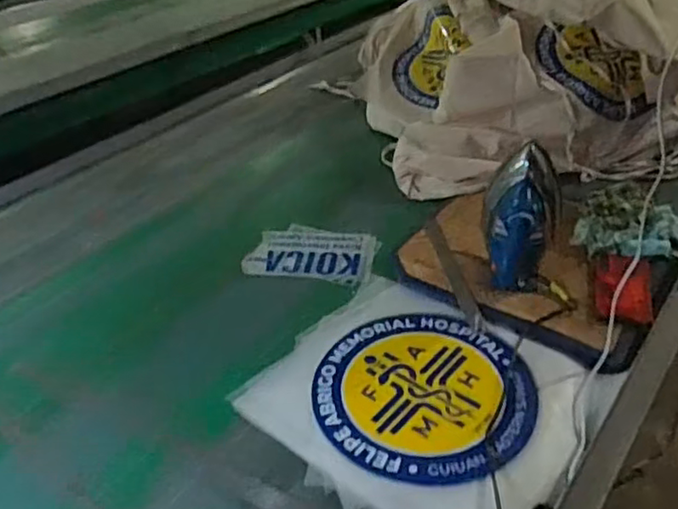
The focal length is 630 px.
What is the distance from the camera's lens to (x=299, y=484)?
753 millimetres

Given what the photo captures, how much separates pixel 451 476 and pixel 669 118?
0.97 meters

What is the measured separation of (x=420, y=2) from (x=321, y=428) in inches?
47.60

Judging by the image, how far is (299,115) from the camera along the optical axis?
1.75 m

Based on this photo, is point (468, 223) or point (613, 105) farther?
point (613, 105)

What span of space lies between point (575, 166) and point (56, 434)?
1065mm

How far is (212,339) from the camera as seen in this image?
96.8 cm

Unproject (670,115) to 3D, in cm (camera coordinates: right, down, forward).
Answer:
(68.9, -28.9, 134.6)

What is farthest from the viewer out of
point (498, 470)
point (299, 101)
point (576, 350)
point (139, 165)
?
point (299, 101)

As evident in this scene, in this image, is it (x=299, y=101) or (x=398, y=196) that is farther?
(x=299, y=101)

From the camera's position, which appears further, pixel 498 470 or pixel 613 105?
pixel 613 105

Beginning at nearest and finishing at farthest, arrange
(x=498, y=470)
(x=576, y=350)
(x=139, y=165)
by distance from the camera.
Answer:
(x=498, y=470), (x=576, y=350), (x=139, y=165)

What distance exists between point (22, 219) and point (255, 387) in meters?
0.86

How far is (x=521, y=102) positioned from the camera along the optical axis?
129.4cm

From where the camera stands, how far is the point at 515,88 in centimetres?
128.9

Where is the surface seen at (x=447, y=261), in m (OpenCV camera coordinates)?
(0.182, 0.012, 1.071)

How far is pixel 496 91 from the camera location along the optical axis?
4.264ft

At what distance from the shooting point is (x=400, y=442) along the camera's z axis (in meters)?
0.80

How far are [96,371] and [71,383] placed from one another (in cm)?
3.7

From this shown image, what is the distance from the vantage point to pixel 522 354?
2.985ft

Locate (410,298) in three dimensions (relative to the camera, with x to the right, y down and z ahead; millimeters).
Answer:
(114, 70, 1022)

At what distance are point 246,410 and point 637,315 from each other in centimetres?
57.5

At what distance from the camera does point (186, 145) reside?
1704mm
